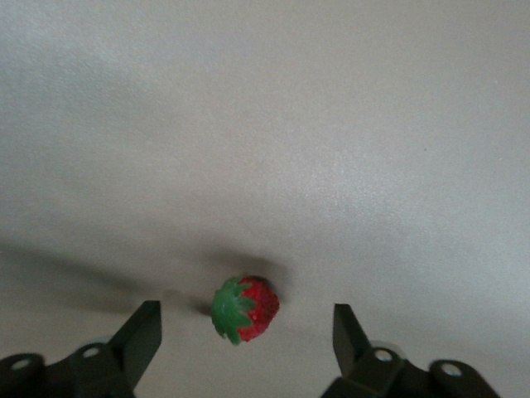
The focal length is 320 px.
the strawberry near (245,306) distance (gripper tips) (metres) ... 0.017
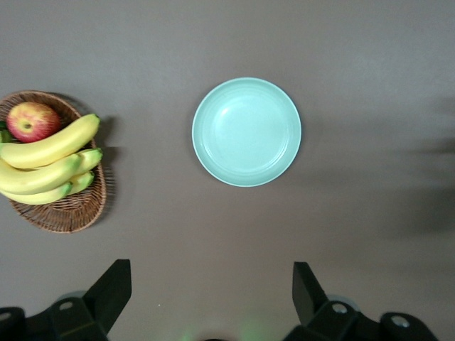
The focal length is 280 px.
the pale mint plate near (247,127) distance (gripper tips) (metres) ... 0.385
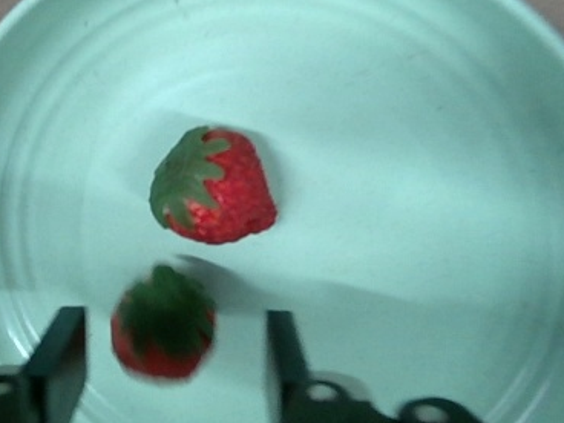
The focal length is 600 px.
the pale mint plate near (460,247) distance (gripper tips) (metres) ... 0.086
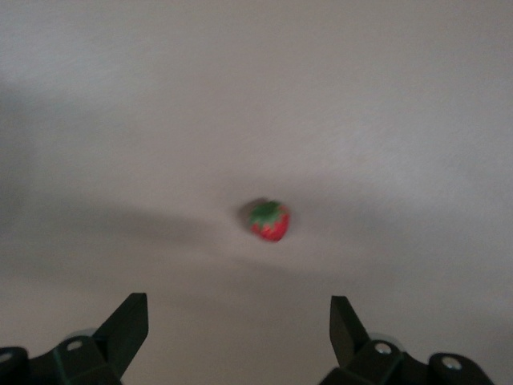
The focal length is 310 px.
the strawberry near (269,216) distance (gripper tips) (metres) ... 0.088
